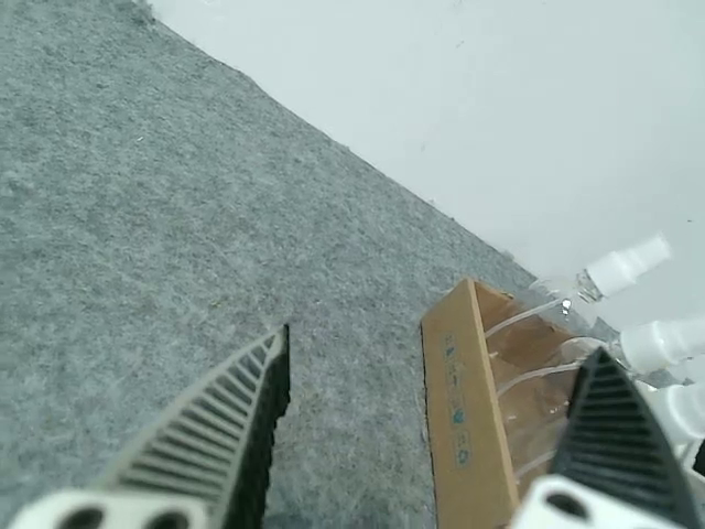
Distance of point (382, 391) from the lens? Answer in a sentence. The camera is 31.9 cm from point (382, 391).
How much distance separates the camera from point (344, 35)? Tell me briefly. Around 46.9 cm.
Tell me the distance from the viewpoint to point (427, 360). Answer in a sentence. It's roughly 36.8 cm from the lens.
Which is further into the scene, point (127, 287) or point (491, 88)? Answer in a sentence. Point (491, 88) is the farther one.
Who's farther from the camera here, point (476, 299) or point (384, 55)? Answer in a sentence. My answer is point (384, 55).
how far between point (344, 35) and point (491, 88)
Answer in a sentence. It's about 15.1 cm.
